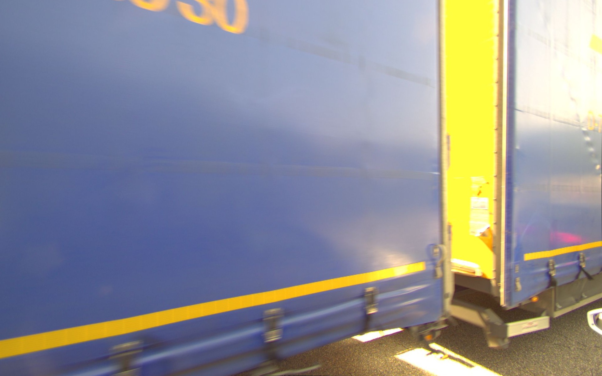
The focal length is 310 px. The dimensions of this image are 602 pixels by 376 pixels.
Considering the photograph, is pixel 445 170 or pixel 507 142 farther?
pixel 507 142

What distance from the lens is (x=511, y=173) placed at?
9.39ft

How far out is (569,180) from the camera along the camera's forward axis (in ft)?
9.66

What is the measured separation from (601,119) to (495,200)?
5.47 feet

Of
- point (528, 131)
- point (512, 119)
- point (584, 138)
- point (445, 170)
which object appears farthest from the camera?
point (584, 138)

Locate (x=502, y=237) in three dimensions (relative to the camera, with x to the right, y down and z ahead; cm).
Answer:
(186, 43, 288)

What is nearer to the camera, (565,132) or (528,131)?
(528,131)

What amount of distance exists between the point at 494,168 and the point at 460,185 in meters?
1.06

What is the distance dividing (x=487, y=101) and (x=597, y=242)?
6.21 feet

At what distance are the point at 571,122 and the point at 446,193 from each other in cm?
189

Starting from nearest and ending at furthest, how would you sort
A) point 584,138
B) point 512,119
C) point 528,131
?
point 528,131 → point 512,119 → point 584,138

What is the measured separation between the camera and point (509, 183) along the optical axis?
2854 millimetres

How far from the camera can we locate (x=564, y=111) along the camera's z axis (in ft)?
9.43

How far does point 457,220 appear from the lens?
85.3 inches

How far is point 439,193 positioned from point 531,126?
1.30 m

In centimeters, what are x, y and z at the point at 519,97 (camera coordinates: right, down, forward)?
(196, -81, 279)

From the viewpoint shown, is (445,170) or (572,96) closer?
(445,170)

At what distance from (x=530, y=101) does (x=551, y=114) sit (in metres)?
0.28

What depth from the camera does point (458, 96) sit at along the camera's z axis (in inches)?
86.1

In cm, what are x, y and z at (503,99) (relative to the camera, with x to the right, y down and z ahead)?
(188, -82, 290)

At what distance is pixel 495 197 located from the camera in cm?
293

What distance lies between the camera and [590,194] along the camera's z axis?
3.22 meters

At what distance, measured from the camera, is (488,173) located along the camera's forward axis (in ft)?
9.85
